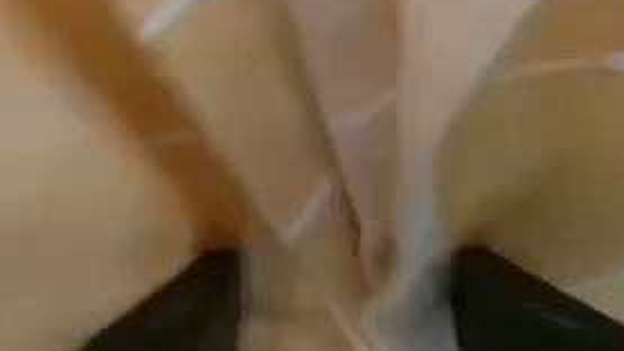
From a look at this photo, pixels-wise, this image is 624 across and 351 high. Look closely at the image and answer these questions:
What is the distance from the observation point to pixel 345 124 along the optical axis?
9.5 cm

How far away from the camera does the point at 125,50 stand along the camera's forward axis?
3.57 inches

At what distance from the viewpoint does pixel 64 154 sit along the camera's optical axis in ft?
0.316

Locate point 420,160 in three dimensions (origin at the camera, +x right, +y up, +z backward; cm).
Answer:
(1.4, 0.2, -9.6)

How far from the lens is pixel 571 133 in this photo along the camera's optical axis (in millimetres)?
100

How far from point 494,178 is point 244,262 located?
0.119ft

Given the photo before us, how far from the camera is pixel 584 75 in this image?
0.097 metres

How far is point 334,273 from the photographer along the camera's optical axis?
104 millimetres

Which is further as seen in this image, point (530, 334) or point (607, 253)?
point (607, 253)

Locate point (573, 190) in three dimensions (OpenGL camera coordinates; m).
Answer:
(0.037, -0.002, -0.105)

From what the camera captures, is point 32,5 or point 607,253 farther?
point 607,253

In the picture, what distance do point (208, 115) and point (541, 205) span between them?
0.048 meters

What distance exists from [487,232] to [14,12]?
0.070 metres

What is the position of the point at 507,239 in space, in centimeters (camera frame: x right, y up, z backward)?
(2.8, -0.9, -10.6)

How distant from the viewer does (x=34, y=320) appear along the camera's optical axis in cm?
10.4

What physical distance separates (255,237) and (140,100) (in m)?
0.024

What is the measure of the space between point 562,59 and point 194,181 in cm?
5.1

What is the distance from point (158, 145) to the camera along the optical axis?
0.319 feet

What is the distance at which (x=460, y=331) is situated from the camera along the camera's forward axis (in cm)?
10.5
